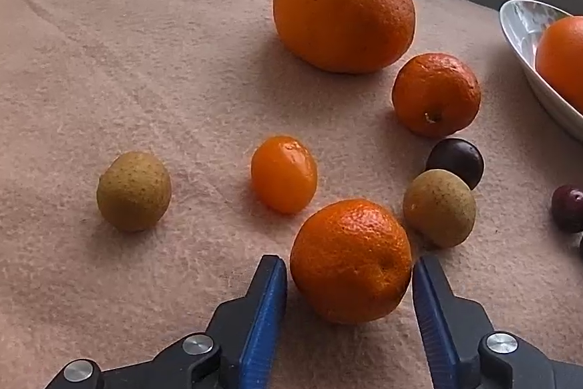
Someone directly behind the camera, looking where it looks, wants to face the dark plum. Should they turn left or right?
right

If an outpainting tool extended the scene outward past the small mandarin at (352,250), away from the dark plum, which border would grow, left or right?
left

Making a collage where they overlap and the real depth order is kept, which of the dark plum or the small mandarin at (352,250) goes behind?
the dark plum

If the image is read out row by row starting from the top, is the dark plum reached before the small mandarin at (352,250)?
yes

